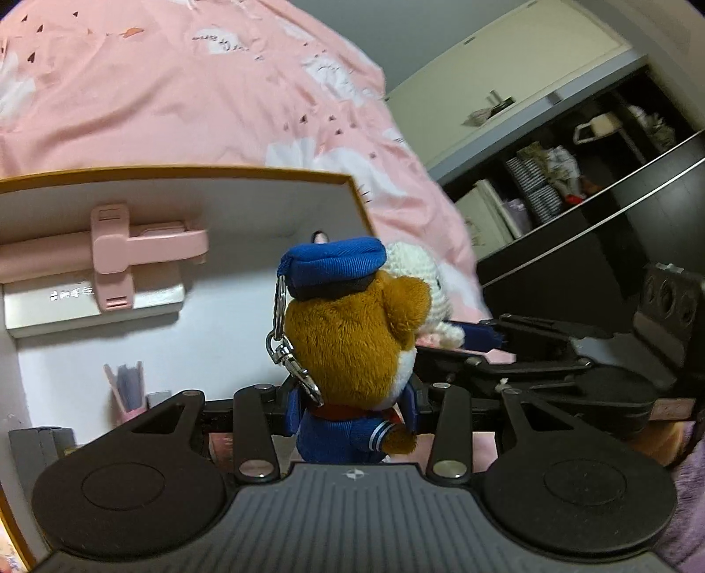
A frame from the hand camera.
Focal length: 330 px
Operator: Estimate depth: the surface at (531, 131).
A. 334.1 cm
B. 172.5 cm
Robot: B
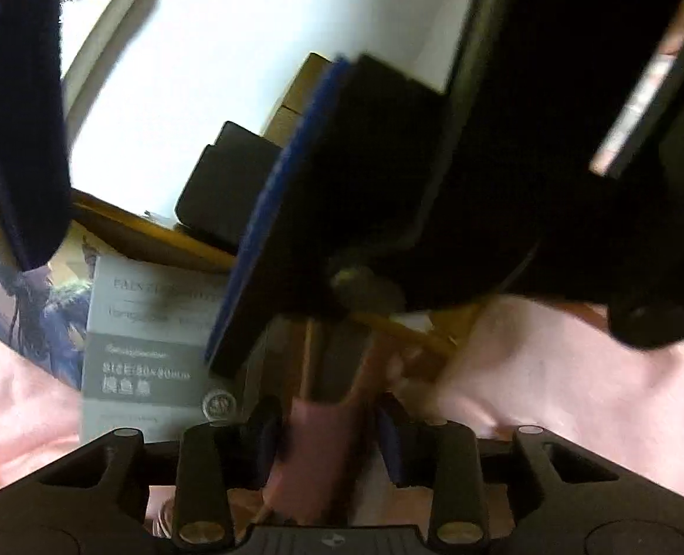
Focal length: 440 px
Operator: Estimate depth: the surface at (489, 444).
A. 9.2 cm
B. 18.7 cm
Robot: A
